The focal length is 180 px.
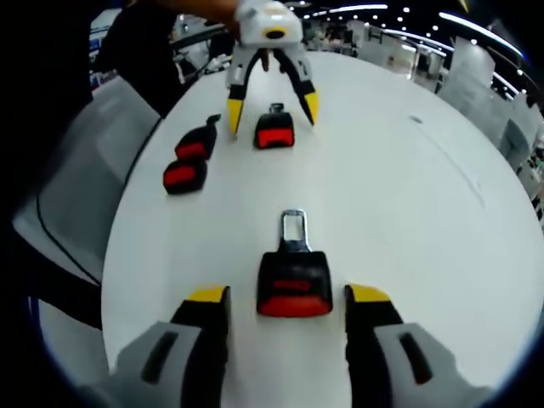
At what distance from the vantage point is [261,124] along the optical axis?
21.3cm

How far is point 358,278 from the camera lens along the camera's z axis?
129 mm

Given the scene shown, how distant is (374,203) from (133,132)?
1.586ft

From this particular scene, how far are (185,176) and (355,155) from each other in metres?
0.211

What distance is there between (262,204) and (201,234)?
2.69 inches

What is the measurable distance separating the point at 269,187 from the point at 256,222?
45 millimetres

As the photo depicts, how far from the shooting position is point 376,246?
143 mm

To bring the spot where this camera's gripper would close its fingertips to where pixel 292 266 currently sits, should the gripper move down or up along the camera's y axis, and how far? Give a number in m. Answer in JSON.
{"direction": "up", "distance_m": 0.024}

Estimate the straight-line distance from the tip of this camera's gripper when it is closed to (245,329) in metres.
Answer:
0.045

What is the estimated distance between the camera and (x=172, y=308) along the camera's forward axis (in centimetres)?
12.2

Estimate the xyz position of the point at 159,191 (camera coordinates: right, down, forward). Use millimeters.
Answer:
(-165, -22, 209)

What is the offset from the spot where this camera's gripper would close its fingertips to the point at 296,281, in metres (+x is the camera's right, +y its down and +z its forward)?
(0.007, -0.015, -0.020)

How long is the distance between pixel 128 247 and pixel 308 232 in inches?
8.41

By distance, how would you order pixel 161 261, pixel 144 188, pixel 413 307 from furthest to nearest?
pixel 144 188 → pixel 161 261 → pixel 413 307

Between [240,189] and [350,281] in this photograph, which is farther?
[240,189]

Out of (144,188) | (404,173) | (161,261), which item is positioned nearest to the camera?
(161,261)

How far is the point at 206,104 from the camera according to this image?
38.6 cm

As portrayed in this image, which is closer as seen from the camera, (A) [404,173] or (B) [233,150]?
(A) [404,173]

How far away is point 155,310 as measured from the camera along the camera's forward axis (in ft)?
0.389

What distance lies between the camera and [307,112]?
22.2 centimetres

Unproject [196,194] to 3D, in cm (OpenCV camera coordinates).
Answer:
(-9.7, -1.6, 19.8)

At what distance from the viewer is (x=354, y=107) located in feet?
1.019

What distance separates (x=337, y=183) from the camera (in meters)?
0.190

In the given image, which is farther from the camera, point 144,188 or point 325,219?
point 144,188

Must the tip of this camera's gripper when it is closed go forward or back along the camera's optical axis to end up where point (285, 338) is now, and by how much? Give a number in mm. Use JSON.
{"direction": "back", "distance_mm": 18}

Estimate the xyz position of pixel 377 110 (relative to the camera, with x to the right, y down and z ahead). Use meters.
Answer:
(0.216, -0.211, 0.306)

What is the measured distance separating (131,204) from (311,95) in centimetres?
30.3
